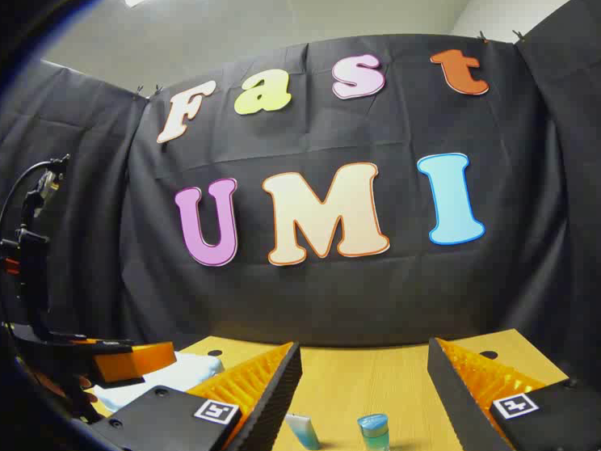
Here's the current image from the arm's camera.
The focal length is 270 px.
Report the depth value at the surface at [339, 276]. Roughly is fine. 76 cm
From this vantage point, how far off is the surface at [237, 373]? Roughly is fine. 11 cm
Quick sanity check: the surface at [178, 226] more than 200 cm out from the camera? nope
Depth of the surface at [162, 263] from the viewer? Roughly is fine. 101 cm
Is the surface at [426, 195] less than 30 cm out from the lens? nope
